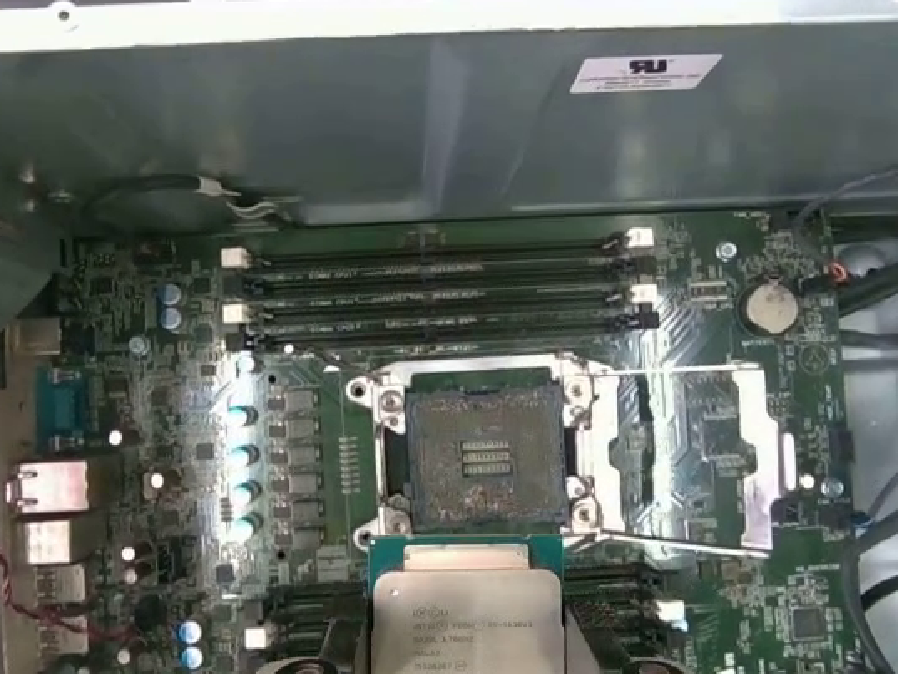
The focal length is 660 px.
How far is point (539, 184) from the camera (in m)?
0.226
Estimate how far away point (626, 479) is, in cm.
25.5
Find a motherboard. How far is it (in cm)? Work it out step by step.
Position in the image: (617, 385)
Opposite edges: (123, 471), (848, 450)
Apparent size = √((848 − 123)² + (471 − 450)²) = 725 px
Real size ≈ 27.9 cm
Depth = focal length × real size ÷ apparent size = 660 × 27.9 ÷ 725 = 25.4 cm
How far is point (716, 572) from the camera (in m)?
0.255
